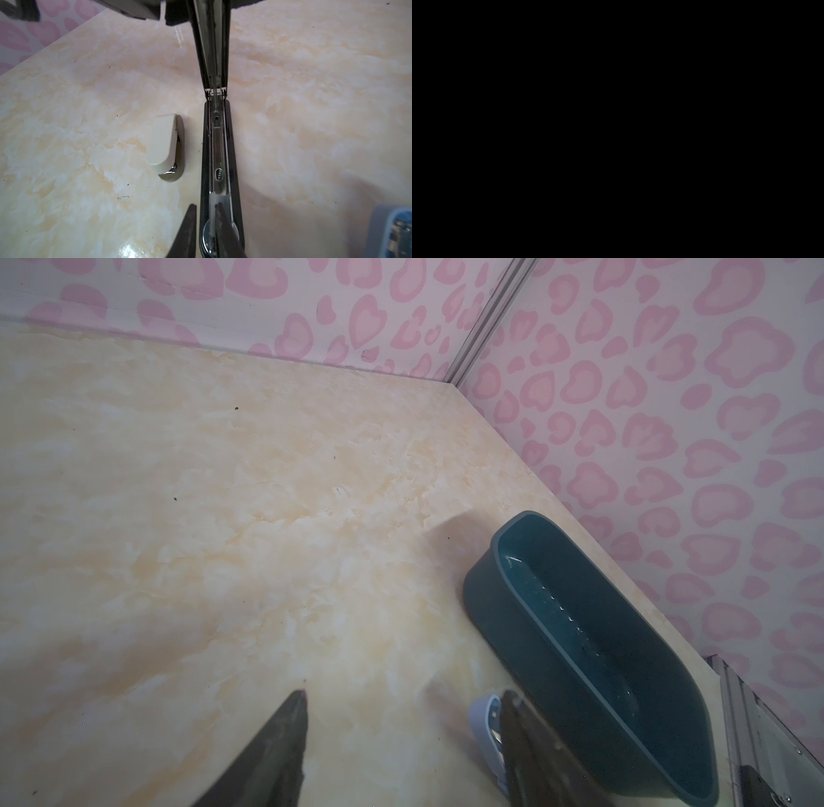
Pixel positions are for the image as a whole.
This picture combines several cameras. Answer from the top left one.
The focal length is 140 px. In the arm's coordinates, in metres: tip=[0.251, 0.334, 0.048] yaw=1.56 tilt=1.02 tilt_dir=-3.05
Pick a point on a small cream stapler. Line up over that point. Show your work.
Small cream stapler: pixel (163, 143)
Going straight down, the gripper lands at: (206, 213)
Error right in the picture ≈ -0.037 m
Error up in the picture ≈ 0.051 m
Picture right, in the arm's axes = (cos(yaw), sin(yaw)) = (cos(1.56), sin(1.56)) = (0.011, 1.000)
Picture up, in the arm's axes = (-sin(yaw), cos(yaw)) = (-1.000, 0.011)
Move = error right × picture right + error up × picture up = -0.037 × (0.011, 1.000) + 0.051 × (-1.000, 0.011) = (-0.051, -0.036) m
New position = tip + move = (0.251, 0.334) + (-0.051, -0.036) = (0.200, 0.298) m
Distance to move = √((-0.051)² + (-0.036)²) = 0.062 m
Lined up to begin with (within 0.02 m)? 0.062 ≥ 0.02, so no
